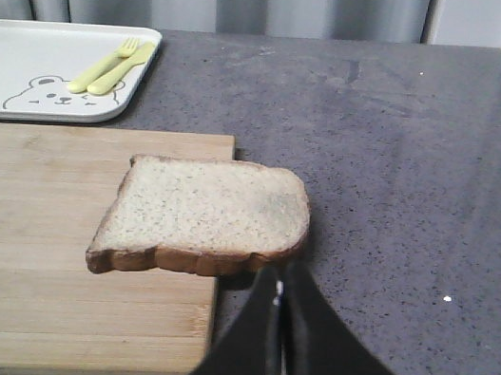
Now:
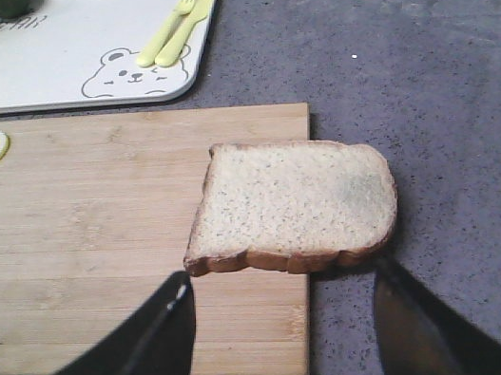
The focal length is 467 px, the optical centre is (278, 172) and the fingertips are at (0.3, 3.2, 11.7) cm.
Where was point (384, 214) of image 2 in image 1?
[297, 226]
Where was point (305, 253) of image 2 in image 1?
[217, 253]
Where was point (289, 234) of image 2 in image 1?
[202, 236]
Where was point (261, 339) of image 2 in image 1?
[160, 334]
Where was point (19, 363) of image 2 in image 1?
out of view
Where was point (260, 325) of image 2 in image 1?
[160, 321]
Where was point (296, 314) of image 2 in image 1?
[200, 313]
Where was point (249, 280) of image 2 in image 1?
[155, 280]
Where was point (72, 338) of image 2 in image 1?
out of view
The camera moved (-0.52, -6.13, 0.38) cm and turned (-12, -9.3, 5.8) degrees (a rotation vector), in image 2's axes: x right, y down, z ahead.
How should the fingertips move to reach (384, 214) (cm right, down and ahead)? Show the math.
Match in image 1: (297, 226)
Lens distortion: small
With the camera's turn undone = (297, 226) rotated by (12, 9.3, -5.8) degrees = (375, 122)
Shift in y = 122 - 214 = -92 px
Pixels from centre = 122 - 172 = -50 px
Depth = (focal length * move down - pixels from centre * move ahead) / shift = (467 * (-6.13) - (-50) * 0.38) / (-92) = (-2862.71 - (-19)) / (-92) = -2843.71 / (-92) = 30.9 cm
Right of the camera = (x - centre x) * depth / focal length = (384 - 278) * 30.9 / 467 = 7.0 cm
Down from the camera = (y - centre y) * depth / focal length = (214 - 172) * 30.9 / 467 = 2.8 cm
Offset = (right, down, depth) - fingertips = (7.0, 2.8, 30.9) - (0.3, 3.2, 11.7) = (6.7, -0.4, 19.2) cm
Between the fingers? no
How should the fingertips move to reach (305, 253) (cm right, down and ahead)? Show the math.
Match in image 1: (217, 253)
Lens distortion: small
With the camera's turn undone = (217, 253) rotated by (12, 9.3, -5.8) degrees = (297, 156)
Shift in y = 156 - 253 = -97 px
Pixels from centre = 156 - 172 = -16 px
Depth = (focal length * move down - pixels from centre * move ahead) / shift = (467 * (-6.13) - (-16) * 0.38) / (-97) = (-2862.71 - (-6.08)) / (-97) = -2856.63 / (-97) = 29.4 cm
Right of the camera = (x - centre x) * depth / focal length = (305 - 278) * 29.4 / 467 = 1.7 cm
Down from the camera = (y - centre y) * depth / focal length = (253 - 172) * 29.4 / 467 = 5.1 cm
Offset = (right, down, depth) - fingertips = (1.7, 5.1, 29.4) - (0.3, 3.2, 11.7) = (1.4, 1.9, 17.7) cm
Between the fingers? no
